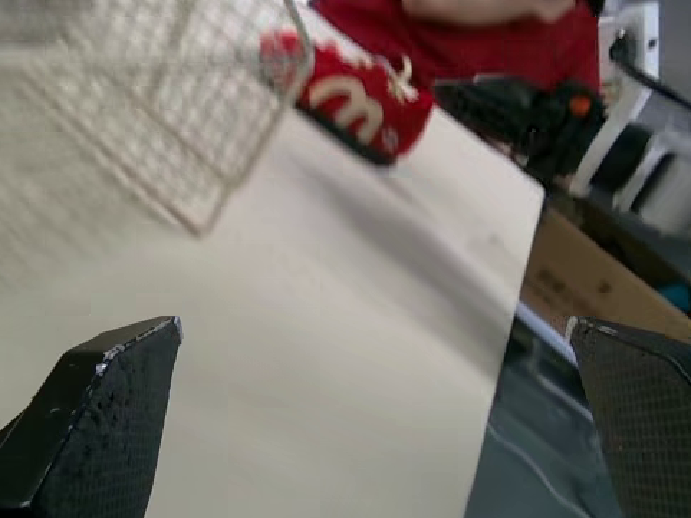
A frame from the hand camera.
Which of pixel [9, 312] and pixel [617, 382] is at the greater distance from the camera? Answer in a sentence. Pixel [9, 312] is more distant.
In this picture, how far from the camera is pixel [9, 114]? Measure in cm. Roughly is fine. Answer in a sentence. That's 26 cm.
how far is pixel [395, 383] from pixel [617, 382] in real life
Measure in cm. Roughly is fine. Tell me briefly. Around 20 cm, point to point.
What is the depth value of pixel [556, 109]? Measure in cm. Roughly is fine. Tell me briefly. 40 cm, roughly.
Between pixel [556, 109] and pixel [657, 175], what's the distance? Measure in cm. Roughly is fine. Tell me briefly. Just about 8 cm.
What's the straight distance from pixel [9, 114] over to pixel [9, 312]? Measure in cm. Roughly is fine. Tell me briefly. Estimated: 12 cm.
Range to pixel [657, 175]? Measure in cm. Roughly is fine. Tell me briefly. 38 cm or so.
